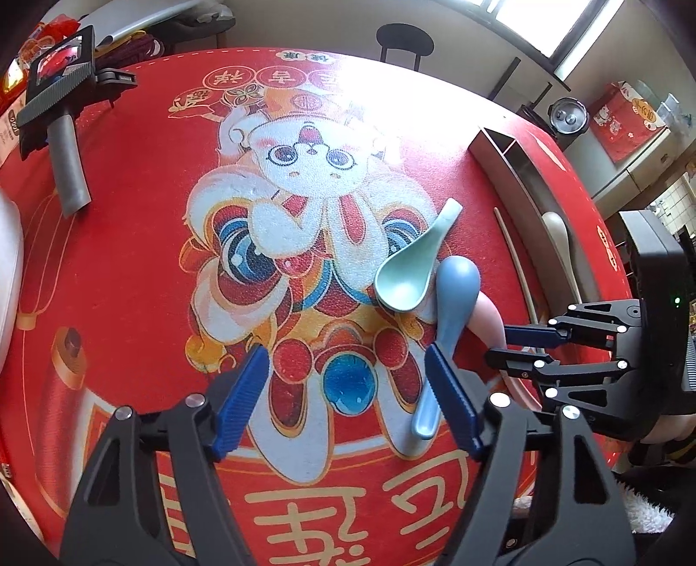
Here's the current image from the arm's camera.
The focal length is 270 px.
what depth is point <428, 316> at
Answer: Looks like 19.3 centimetres.
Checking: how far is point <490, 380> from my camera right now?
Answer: I'd estimate 18.5 centimetres.
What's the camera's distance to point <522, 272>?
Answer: 23.8 centimetres, roughly.
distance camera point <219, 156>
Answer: I'd say 20.1 centimetres.
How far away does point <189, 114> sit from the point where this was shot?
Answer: Roughly 21.6 centimetres from the viewpoint.
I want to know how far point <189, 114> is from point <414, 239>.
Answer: roughly 27.4 centimetres
